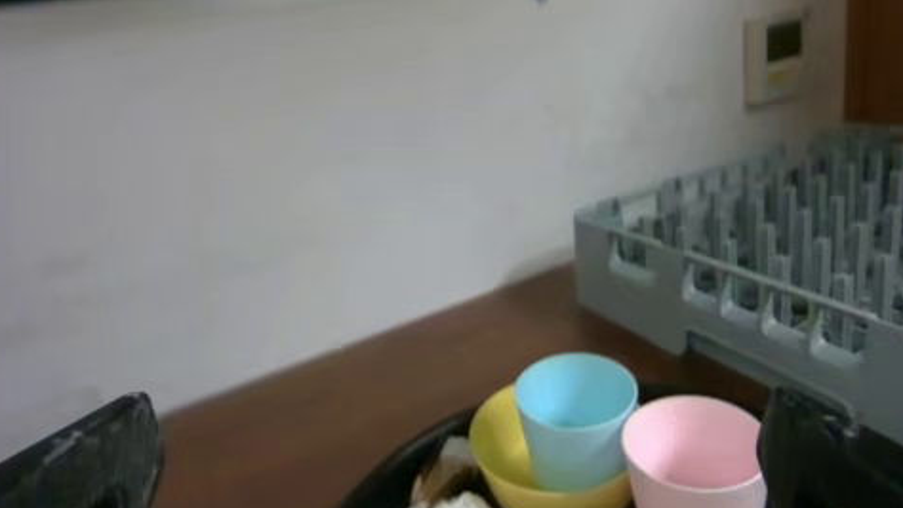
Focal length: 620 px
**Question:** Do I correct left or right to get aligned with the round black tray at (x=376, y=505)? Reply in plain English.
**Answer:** My answer: left.

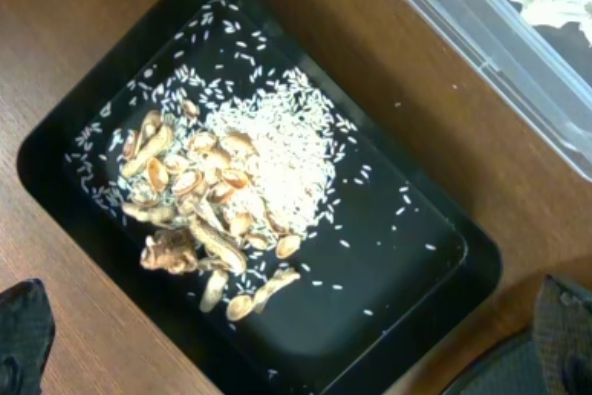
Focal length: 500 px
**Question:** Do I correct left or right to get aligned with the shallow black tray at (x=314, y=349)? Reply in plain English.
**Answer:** My answer: right.

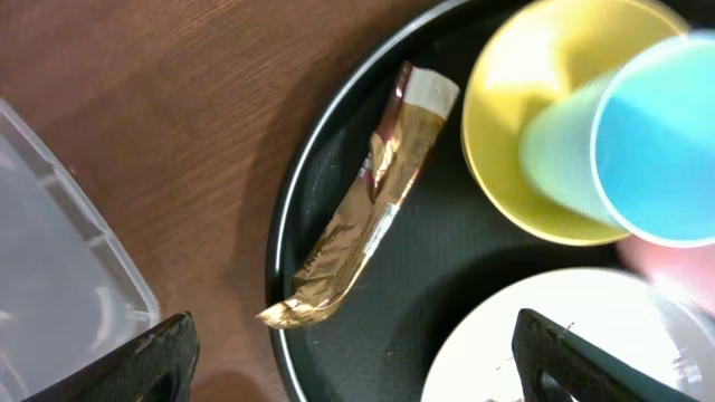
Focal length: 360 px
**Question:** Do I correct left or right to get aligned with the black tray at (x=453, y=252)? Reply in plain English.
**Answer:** My answer: right.

